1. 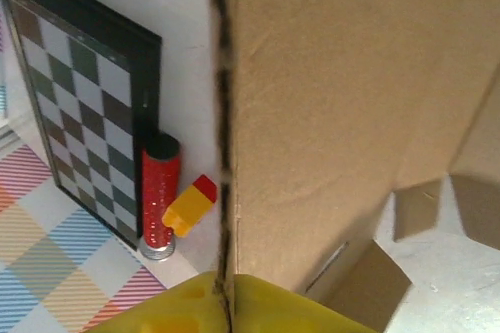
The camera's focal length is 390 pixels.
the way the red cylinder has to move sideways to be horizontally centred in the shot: right.
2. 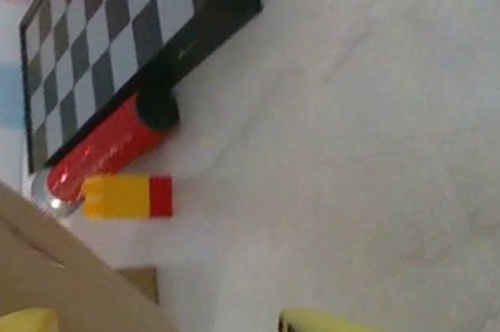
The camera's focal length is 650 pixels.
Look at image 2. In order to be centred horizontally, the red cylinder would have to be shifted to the right.
